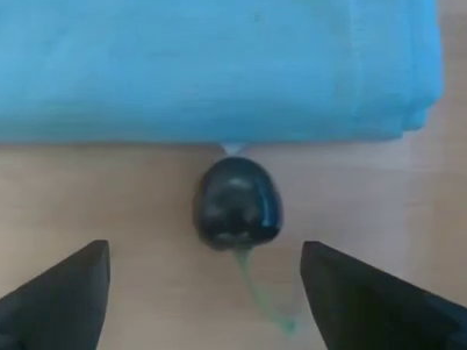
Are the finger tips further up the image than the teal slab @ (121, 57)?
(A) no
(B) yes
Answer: (A) no
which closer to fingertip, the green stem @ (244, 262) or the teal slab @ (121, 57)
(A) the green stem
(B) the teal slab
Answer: (A) the green stem
